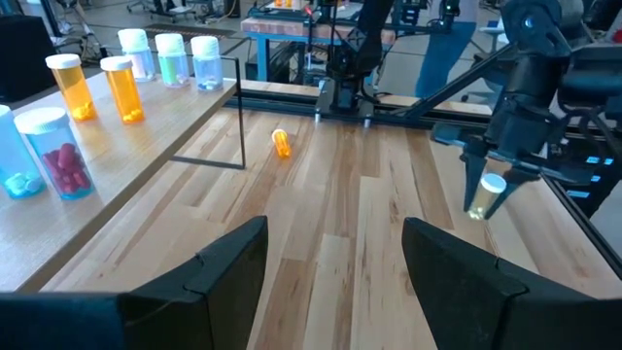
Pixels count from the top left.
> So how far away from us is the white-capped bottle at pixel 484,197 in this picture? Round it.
40 cm
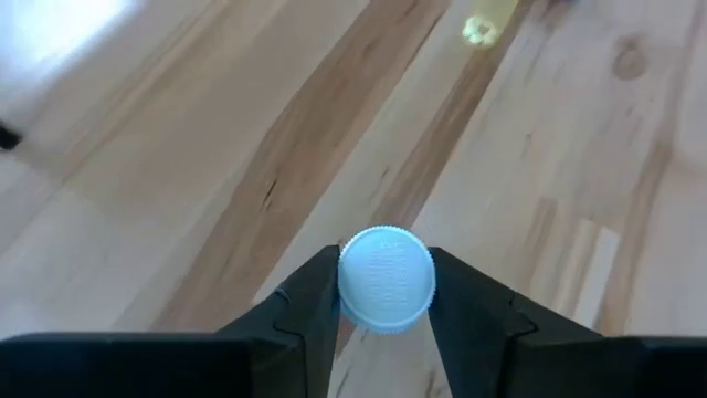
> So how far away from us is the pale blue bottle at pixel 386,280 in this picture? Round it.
9 cm
